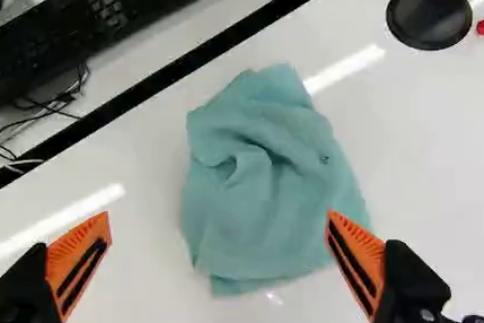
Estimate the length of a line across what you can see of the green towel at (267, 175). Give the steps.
True size ~ 18.7 cm
Endpoints: (180, 210), (339, 147)
Size in pixels = sqrt((339 - 180)**2 + (210 - 147)**2) = 171 px
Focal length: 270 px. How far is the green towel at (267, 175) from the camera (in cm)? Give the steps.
Depth = focal length * true size / size in pixels = 270 * 18.7 / 171 = 29.5 cm
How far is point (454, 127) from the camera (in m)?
0.284
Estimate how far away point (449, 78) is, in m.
0.293
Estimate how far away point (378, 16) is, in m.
0.321
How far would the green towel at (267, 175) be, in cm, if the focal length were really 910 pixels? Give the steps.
Depth = focal length * true size / size in pixels = 910 * 18.7 / 171 = 99.5 cm
